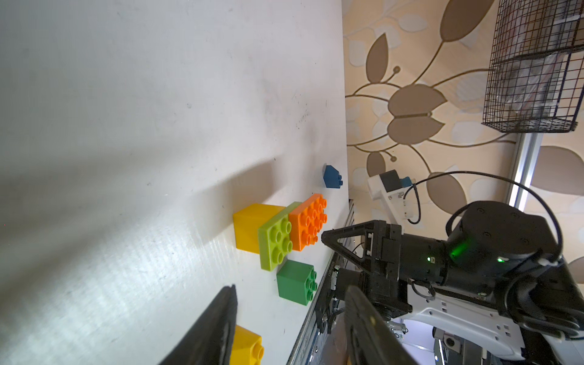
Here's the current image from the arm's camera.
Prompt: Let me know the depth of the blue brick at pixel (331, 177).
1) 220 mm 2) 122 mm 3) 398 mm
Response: 3) 398 mm

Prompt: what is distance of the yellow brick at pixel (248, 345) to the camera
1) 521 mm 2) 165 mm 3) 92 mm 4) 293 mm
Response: 2) 165 mm

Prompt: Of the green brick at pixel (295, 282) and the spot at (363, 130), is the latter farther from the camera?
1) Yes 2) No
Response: 1) Yes

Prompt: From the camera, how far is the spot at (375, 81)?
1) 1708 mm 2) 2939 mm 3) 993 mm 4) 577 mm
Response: 4) 577 mm

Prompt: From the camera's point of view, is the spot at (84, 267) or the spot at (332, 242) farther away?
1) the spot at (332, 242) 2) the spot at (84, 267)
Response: 1) the spot at (332, 242)

